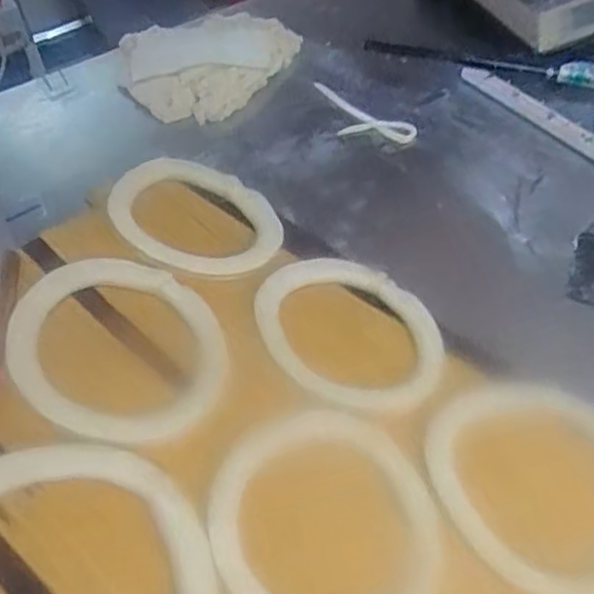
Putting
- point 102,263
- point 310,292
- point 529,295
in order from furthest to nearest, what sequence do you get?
point 529,295 > point 310,292 > point 102,263

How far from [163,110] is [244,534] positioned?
56.1cm

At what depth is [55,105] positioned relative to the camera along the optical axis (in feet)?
2.885

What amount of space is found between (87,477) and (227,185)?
35.0cm

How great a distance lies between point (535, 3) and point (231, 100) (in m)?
0.373

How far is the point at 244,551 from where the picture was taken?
1.469ft

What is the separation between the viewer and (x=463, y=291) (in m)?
0.690

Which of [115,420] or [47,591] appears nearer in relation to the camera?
[47,591]

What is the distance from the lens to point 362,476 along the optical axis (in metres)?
0.486

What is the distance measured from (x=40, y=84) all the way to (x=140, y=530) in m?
0.662

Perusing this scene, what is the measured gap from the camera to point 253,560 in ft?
1.464

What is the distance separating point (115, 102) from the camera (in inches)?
33.94

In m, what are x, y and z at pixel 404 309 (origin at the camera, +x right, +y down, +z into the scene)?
(0.096, 0.010, 0.632)

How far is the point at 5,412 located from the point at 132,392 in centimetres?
8.8

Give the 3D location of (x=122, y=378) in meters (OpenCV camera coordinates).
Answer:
(-0.130, 0.060, 0.503)

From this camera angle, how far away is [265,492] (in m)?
0.470

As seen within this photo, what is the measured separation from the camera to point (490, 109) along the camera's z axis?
0.831 m

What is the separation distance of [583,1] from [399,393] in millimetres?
540

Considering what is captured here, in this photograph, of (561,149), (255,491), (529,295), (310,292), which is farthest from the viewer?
(561,149)

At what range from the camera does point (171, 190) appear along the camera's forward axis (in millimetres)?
673

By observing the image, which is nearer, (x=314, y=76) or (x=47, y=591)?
(x=47, y=591)

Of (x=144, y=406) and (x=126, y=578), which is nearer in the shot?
(x=126, y=578)

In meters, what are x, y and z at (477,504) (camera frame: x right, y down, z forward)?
(0.128, 0.149, 0.518)
